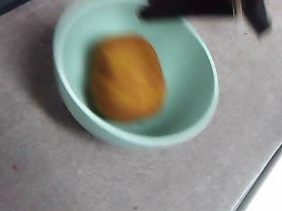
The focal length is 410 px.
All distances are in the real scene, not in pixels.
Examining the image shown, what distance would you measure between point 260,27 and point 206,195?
148 mm

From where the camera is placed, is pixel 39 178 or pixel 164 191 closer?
pixel 39 178

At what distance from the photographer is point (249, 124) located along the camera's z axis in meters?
0.400

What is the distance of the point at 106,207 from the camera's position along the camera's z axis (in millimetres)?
316

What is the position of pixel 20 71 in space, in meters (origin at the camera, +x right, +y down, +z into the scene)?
(-0.093, -0.026, 0.340)

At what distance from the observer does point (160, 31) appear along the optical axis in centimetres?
34.9

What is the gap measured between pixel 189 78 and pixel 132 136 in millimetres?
85

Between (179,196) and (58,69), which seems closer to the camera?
(58,69)

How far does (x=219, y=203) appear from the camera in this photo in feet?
1.151

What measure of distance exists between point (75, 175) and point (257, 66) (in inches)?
9.20

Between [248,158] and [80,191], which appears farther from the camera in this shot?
[248,158]

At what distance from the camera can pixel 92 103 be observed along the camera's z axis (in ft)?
1.102

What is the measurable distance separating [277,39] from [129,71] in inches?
9.05

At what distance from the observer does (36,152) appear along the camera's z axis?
0.316m

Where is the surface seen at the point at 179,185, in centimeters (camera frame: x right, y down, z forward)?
(3.2, 6.8, 34.5)

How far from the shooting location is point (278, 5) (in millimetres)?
496

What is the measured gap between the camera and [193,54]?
0.344m

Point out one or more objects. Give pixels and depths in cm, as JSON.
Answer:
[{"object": "bowl", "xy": [192, 104], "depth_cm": 33.6}]
